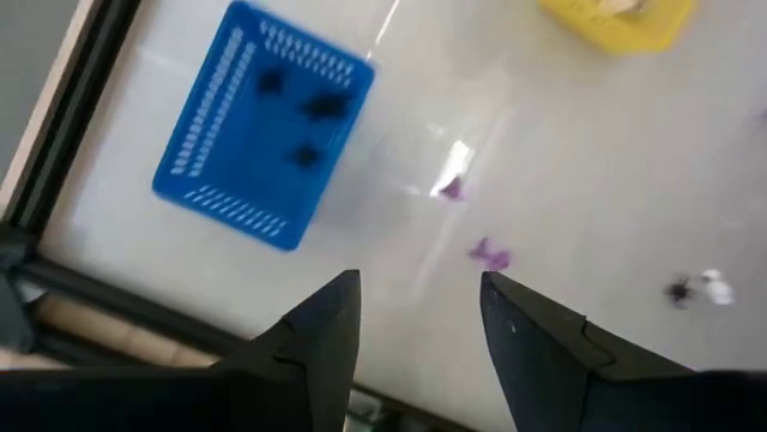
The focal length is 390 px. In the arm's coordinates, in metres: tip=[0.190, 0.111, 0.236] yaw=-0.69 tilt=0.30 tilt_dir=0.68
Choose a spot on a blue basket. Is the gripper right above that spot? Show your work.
Blue basket: at (281, 88)
Where the gripper would land: (383, 225)
Gap right in the image ≈ -0.087 m
Gap up in the image ≈ 0.118 m
Image right, in the arm's axes = (cos(yaw), sin(yaw)) = (cos(-0.69), sin(-0.69)) = (0.771, -0.637)
Image up, in the arm's axes = (-sin(yaw), cos(yaw)) = (0.637, 0.771)
Move = gap right * image right + gap up * image up = -0.087 * (0.771, -0.637) + 0.118 * (0.637, 0.771) = (0.008, 0.146) m
Goal = tip + move = (0.190, 0.111) + (0.008, 0.146) = (0.198, 0.257) m
Length of the move = sqrt(0.008^2 + 0.146^2) = 0.146 m
Lined up (within 0.02 m)? 0.146 >= 0.02, so no
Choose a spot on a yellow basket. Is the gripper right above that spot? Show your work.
Yellow basket: at (645, 30)
Where the gripper would land: (383, 225)
Gap right in the image ≈ 0.223 m
Gap up in the image ≈ 0.167 m
Image right, in the arm's axes = (cos(yaw), sin(yaw)) = (cos(-0.69), sin(-0.69)) = (0.771, -0.637)
Image up, in the arm's axes = (-sin(yaw), cos(yaw)) = (0.637, 0.771)
Move = gap right * image right + gap up * image up = 0.223 * (0.771, -0.637) + 0.167 * (0.637, 0.771) = (0.278, -0.013) m
Goal = tip + move = (0.190, 0.111) + (0.278, -0.013) = (0.468, 0.098) m
Length of the move = sqrt(0.278^2 + (-0.013)^2) = 0.278 m
Lined up (within 0.02 m)? 0.278 >= 0.02, so no
